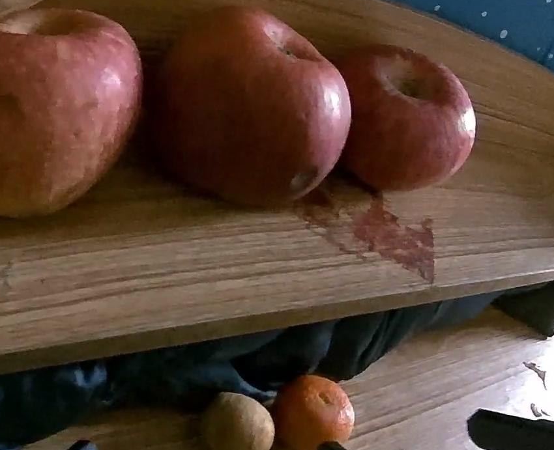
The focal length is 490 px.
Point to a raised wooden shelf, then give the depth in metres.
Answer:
(139, 285), 0.132 metres

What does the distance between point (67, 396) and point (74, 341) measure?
0.024 metres

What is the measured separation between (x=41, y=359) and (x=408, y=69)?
0.559 ft

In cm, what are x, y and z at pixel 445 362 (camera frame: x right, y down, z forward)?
(9.4, 7.1, 24.8)

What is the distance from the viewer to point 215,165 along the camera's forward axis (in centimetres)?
15.1

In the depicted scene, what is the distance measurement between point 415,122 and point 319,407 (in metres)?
0.115

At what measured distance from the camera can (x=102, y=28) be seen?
12.1cm

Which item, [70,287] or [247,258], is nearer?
[70,287]

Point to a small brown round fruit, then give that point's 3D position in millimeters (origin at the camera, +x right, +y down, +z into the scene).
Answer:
[238,426], at (-13, 70, 158)

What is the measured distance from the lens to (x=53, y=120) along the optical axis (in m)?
0.107

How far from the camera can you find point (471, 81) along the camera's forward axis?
0.261m

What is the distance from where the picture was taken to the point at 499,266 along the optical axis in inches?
8.35

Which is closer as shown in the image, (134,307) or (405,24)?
(134,307)

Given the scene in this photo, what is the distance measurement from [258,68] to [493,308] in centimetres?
23.8

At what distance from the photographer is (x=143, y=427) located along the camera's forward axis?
0.165 m

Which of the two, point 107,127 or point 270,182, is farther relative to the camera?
point 270,182

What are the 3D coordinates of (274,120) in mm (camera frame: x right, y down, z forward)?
(0, -32, 143)

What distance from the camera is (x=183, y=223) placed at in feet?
0.507

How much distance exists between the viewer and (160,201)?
157 millimetres
